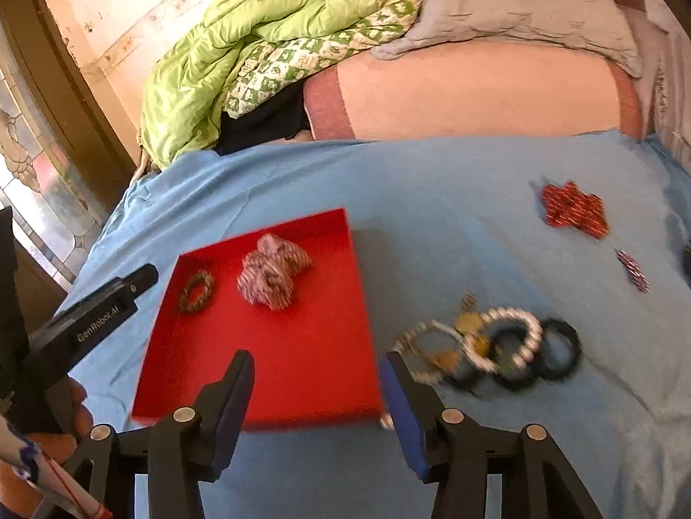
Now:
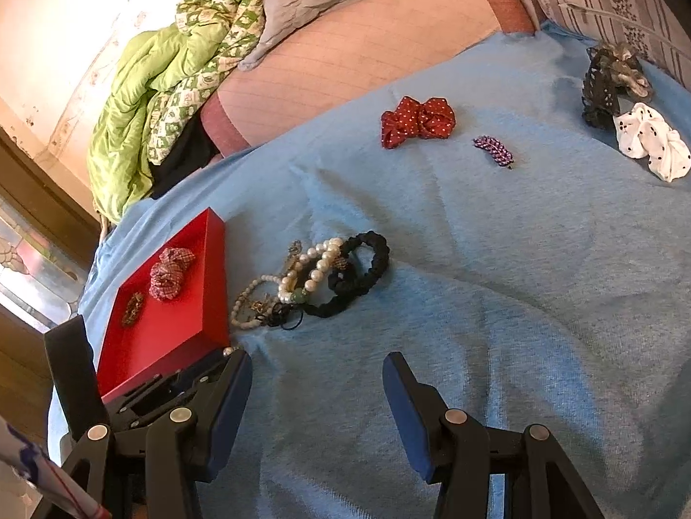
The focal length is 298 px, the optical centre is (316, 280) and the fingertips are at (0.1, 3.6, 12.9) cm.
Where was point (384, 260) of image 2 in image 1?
[576, 355]
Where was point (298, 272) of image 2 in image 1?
[482, 334]
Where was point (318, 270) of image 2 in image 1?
[527, 346]
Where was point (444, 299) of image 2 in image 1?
[619, 407]
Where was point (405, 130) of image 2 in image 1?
[573, 217]
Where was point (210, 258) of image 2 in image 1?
[360, 277]
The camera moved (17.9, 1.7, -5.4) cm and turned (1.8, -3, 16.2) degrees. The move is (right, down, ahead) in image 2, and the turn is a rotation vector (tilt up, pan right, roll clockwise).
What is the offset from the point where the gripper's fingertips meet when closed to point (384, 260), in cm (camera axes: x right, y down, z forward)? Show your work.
Same point in image 1: (576, 355)
Lens distortion: too large to triangulate
Estimated depth ≈ 20.4 cm
Right of the camera = (x - centre x) × depth / focal length = (384 - 316) × 20.4 / 298 = 4.7 cm
Down from the camera = (y - centre y) × depth / focal length = (260 - 280) × 20.4 / 298 = -1.4 cm
Offset = (right, down, depth) - fingertips = (4.7, -1.4, 20.4) - (0.1, 3.6, 12.9) = (4.6, -5.0, 7.5) cm
Between the fingers? no
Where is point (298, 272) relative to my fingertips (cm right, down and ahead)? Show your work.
Same point in image 1: (482, 334)
Lens distortion: too large to triangulate
Estimated depth ≈ 27.3 cm
Right of the camera = (x - centre x) × depth / focal length = (298 - 316) × 27.3 / 298 = -1.6 cm
Down from the camera = (y - centre y) × depth / focal length = (272 - 280) × 27.3 / 298 = -0.7 cm
Offset = (right, down, depth) - fingertips = (-1.6, -0.7, 27.3) - (0.1, 3.6, 12.9) = (-1.7, -4.3, 14.4) cm
Between the fingers? no
